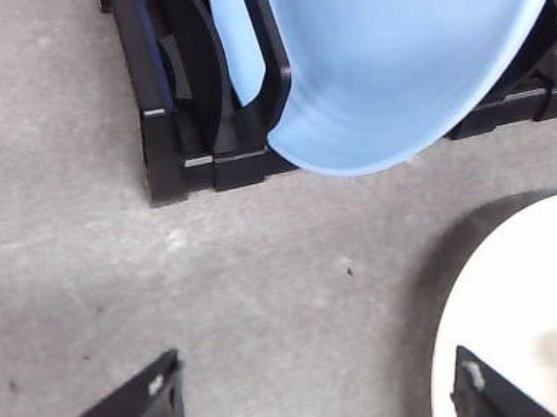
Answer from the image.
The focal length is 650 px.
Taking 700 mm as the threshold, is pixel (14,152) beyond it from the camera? no
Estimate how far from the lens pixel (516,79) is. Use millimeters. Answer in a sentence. It's 308 mm away.
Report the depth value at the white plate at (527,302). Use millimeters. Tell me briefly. Somewhere near 302 mm.
